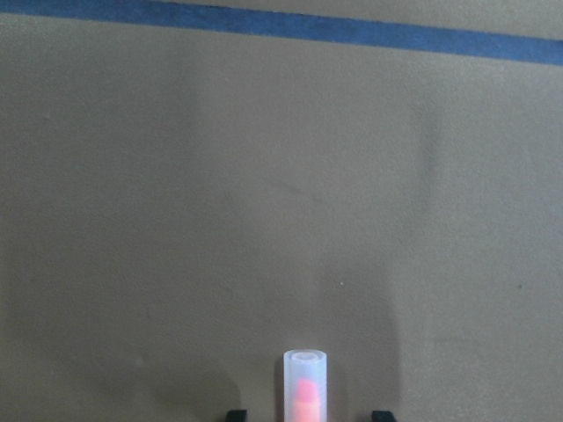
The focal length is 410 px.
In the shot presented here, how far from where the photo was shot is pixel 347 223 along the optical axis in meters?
0.16

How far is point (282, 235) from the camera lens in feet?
0.53

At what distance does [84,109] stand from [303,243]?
0.339 feet

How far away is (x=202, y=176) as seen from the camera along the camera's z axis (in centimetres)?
16.2

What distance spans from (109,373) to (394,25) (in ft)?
0.58

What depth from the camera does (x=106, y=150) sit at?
0.537 feet

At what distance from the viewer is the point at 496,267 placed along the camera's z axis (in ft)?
0.52

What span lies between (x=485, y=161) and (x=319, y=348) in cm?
9.7

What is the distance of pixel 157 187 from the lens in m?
0.16

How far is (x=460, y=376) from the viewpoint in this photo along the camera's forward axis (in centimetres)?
15.6

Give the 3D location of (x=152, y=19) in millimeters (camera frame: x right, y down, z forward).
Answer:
(-52, -78, 165)

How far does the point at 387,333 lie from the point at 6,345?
0.15 meters

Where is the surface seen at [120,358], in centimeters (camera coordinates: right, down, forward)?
(-6.3, 5.7, 16.0)

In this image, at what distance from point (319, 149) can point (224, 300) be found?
0.07 m

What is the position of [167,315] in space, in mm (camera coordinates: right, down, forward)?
(-45, 40, 160)

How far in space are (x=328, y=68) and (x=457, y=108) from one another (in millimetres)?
53

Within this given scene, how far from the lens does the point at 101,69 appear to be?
16.5cm

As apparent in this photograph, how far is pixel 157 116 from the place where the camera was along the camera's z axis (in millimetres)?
164
